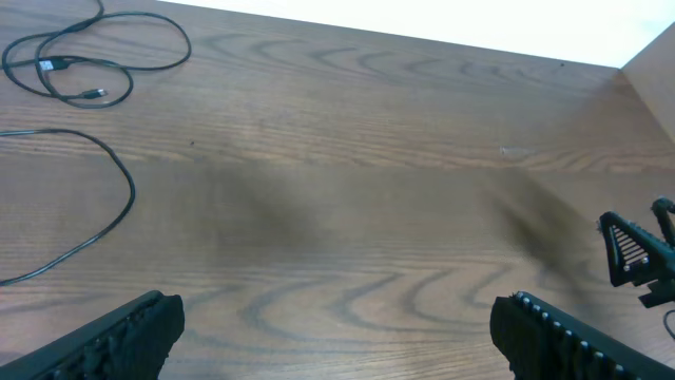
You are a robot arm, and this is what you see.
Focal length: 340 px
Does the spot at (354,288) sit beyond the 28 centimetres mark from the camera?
Yes.

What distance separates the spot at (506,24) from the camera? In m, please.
Approximately 0.773 metres.

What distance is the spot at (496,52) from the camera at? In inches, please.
Approximately 32.4 inches.

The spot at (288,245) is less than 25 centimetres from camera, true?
No.

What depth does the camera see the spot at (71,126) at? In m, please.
Approximately 0.463 metres.

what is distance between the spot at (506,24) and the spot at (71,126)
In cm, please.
Approximately 85.8 centimetres.

